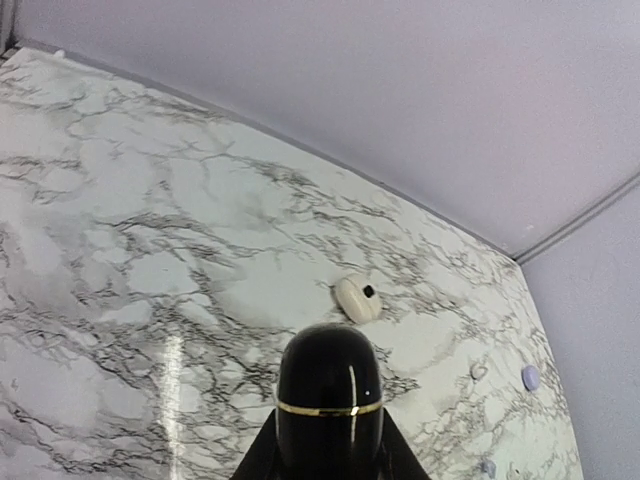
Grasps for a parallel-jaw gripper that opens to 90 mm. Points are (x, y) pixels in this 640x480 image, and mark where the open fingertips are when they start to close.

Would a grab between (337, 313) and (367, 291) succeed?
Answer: Yes

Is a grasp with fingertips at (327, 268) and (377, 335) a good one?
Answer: Yes

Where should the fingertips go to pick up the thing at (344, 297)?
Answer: [[330, 271], [376, 331]]

